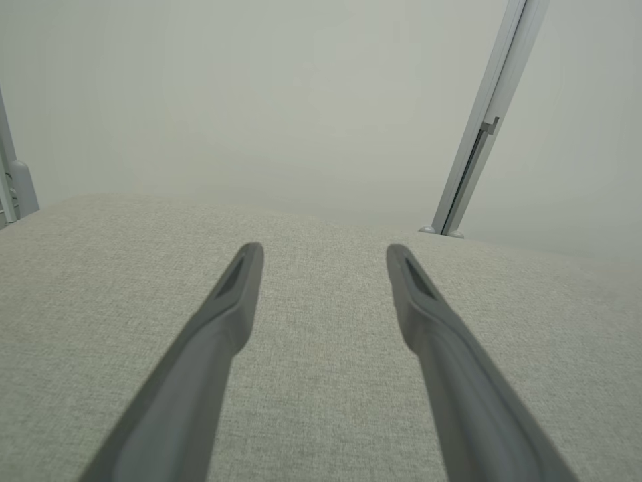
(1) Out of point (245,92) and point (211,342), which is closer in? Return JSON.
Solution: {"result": "point (211,342)"}
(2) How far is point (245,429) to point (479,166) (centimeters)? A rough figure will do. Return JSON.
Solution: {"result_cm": 68}
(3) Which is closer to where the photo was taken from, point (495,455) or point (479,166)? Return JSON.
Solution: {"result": "point (495,455)"}
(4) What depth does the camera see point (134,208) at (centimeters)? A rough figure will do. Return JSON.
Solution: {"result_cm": 41}
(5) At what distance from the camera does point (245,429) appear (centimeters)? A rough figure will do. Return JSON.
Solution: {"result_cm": 19}
